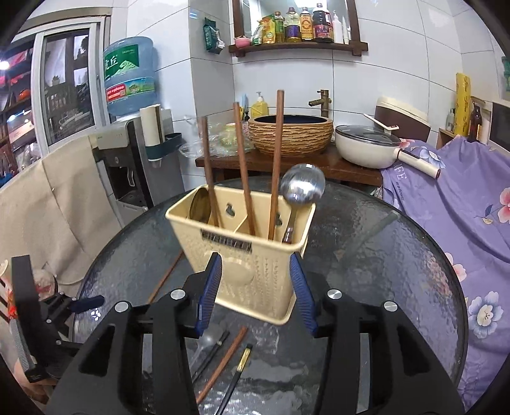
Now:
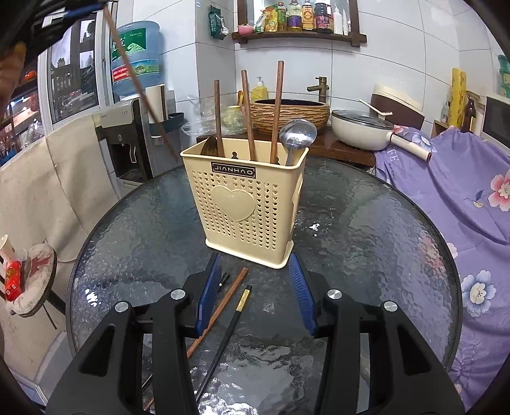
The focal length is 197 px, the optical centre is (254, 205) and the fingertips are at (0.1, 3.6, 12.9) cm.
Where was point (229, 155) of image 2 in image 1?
[223, 207]
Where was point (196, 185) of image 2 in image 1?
[187, 248]
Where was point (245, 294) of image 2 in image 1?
[245, 354]
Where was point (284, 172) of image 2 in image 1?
[284, 251]
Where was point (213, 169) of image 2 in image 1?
[203, 236]
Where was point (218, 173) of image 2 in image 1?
[210, 241]
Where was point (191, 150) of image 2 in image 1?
[180, 206]
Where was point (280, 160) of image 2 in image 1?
[282, 216]
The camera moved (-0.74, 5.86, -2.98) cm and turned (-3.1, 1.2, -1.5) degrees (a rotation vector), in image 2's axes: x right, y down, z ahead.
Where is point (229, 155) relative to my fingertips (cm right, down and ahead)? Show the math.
Same point in image 1: (223, 207)
Lens distortion: small
With the camera's turn undone = (223, 207) rotated by (3.1, -1.2, 1.5) degrees = (219, 195)
Shift in y = 195 - 155 = 40 px
Pixels from centre = 195 - 205 = -10 px
Depth = (focal length * move down - pixels from centre * move ahead) / shift = (197 * 5.86 - (-10) * (-2.98)) / 40 = (1154.42 - 29.8) / 40 = 1124.62 / 40 = 28.1 cm
Right of the camera: about -3.7 cm
Down from the camera: about -7.4 cm
From the fingertips = (right, down, depth) - fingertips = (-3.7, -7.4, 28.1) - (0.1, 3.6, 12.9) = (-3.8, -11.0, 15.2) cm
Between the fingers? no
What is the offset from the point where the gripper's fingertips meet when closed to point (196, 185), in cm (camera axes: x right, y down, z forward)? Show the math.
Same point in image 1: (187, 248)
Lens distortion: small
With the camera's turn undone = (187, 248) rotated by (3.1, -1.2, 1.5) degrees = (182, 235)
Shift in y = 235 - 185 = 50 px
Pixels from centre = 235 - 205 = 30 px
Depth = (focal length * move down - pixels from centre * move ahead) / shift = (197 * 5.86 - 30 * (-2.98)) / 50 = (1154.42 - (-89.4)) / 50 = 1243.82 / 50 = 24.9 cm
Right of the camera: about -7.6 cm
Down from the camera: about -2.6 cm
From the fingertips = (right, down, depth) - fingertips = (-7.6, -2.6, 24.9) - (0.1, 3.6, 12.9) = (-7.7, -6.2, 12.0) cm
Between the fingers? no
